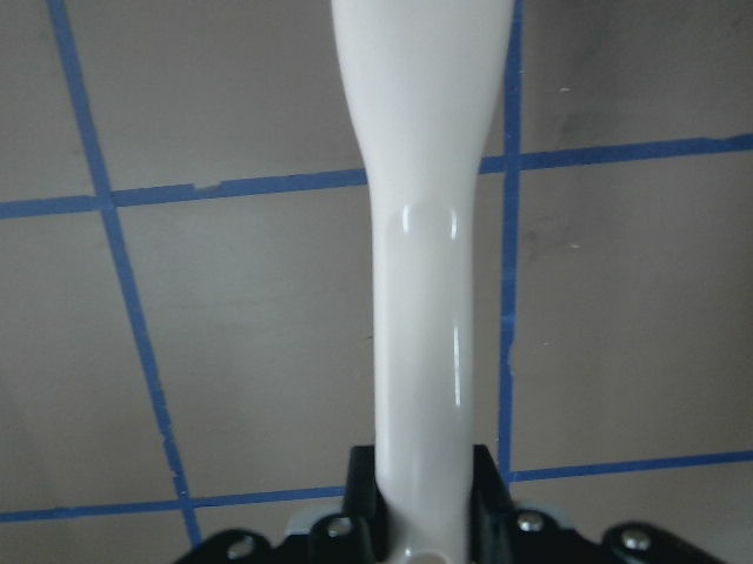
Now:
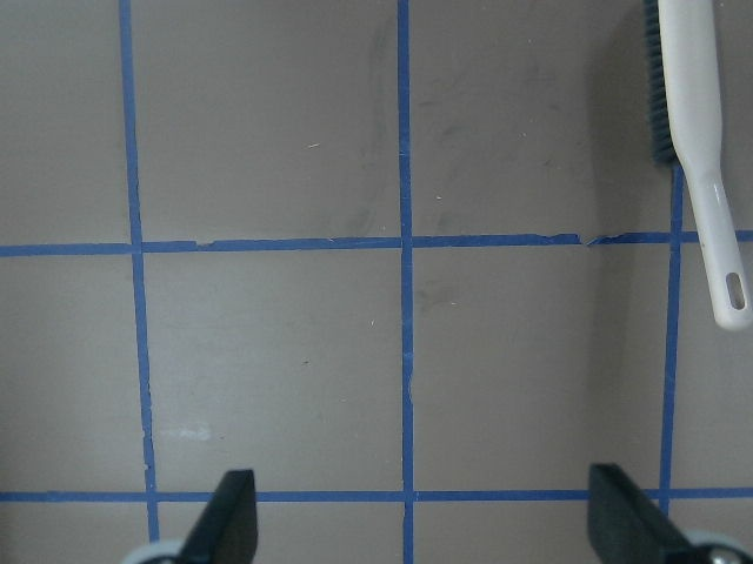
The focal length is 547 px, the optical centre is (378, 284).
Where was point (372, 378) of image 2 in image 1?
hidden
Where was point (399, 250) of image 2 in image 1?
[501, 176]
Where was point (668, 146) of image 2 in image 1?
out of view
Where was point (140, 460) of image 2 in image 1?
[164, 466]
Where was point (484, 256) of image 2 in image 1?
[624, 177]
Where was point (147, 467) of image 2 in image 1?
[175, 473]
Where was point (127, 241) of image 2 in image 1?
[90, 192]
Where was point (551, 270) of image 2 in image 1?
[718, 191]
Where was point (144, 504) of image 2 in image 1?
[178, 512]
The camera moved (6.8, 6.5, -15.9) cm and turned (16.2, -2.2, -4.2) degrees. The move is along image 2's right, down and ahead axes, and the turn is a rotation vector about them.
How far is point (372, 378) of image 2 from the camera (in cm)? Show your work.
In image 1: hidden, so can't triangulate
Depth by eye ≈ 50.2 cm
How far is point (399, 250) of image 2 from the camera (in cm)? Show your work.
In image 1: (501, 176)
Lens distortion: small
With the camera's turn undone = (501, 176) rotated by (-16.2, 2.2, 4.2) degrees = (524, 342)
Disparity in x = 524 - 399 = 125 px
Pixels from centre = 524 - 378 = 146 px
Depth = (focal length · move right - pixels from centre · move ahead) / disparity = (547 · 6.8 - 146 · (-15.9)) / 125 = (3719.6 - (-2321.4)) / 125 = 6041 / 125 = 48.3 cm
